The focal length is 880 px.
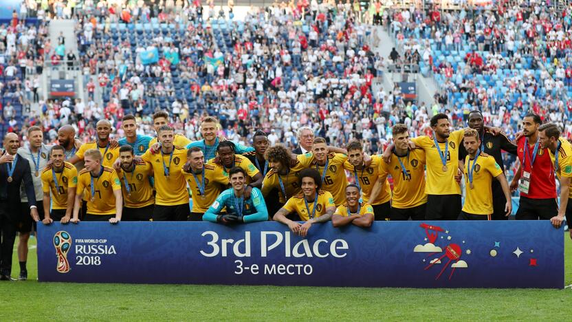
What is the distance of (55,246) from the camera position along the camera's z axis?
36.7ft

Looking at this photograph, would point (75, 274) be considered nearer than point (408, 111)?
Yes

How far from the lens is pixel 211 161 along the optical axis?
1113cm

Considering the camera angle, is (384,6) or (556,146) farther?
(384,6)

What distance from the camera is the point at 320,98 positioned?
32.8 meters

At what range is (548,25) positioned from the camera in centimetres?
3847

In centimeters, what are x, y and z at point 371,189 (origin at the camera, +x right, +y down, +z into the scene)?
(110, 37, 1128)

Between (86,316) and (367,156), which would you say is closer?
(86,316)

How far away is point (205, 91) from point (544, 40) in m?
15.3

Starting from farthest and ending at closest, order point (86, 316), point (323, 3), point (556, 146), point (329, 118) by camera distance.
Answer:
point (323, 3)
point (329, 118)
point (556, 146)
point (86, 316)

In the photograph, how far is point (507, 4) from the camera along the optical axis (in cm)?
4053

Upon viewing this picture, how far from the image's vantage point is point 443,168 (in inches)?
431

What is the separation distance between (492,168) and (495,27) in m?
29.2

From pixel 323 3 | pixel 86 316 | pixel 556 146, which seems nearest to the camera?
pixel 86 316

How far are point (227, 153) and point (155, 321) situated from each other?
306 cm

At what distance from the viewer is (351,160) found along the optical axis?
1075cm

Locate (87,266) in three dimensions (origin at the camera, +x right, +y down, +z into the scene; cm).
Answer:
(-250, 133, 1105)

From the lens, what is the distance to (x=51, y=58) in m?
33.3

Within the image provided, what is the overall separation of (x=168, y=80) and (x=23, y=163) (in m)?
21.4

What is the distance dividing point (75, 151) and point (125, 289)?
2974 millimetres

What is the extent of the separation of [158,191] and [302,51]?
2498cm

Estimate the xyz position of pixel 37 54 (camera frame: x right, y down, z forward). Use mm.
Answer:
(-9435, -4059, 33344)

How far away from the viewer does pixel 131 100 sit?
103 feet
